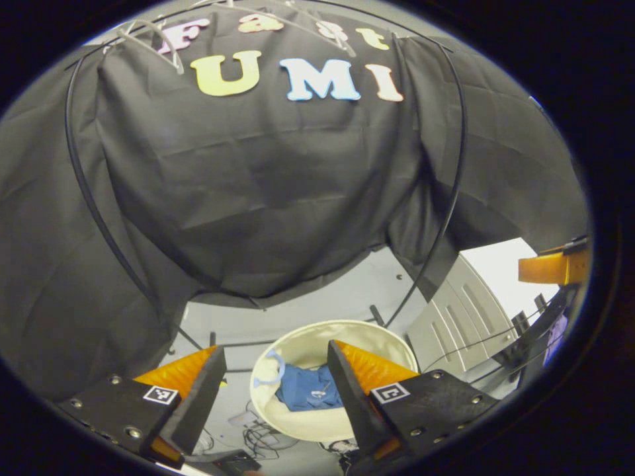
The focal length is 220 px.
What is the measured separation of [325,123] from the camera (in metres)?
0.759

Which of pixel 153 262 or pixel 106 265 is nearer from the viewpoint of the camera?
pixel 106 265

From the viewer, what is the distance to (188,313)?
1.083 m

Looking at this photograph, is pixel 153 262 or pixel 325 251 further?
pixel 325 251

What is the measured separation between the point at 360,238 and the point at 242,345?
3.085 ft

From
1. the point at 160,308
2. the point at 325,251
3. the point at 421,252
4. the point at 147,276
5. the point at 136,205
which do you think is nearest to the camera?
the point at 160,308

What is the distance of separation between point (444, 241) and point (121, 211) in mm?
1875

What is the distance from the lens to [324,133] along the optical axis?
786 mm

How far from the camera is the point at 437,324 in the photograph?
2.288 feet

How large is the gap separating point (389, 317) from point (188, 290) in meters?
1.240

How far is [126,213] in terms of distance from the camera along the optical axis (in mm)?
670

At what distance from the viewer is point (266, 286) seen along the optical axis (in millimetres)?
1176

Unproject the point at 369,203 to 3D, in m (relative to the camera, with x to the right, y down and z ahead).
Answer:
(0.275, -0.202, 1.066)

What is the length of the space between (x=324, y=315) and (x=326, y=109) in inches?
46.58

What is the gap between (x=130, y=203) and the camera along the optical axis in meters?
0.655

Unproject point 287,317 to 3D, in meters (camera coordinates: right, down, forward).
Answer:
(-0.159, 0.522, 1.141)

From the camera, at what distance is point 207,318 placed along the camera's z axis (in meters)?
1.079
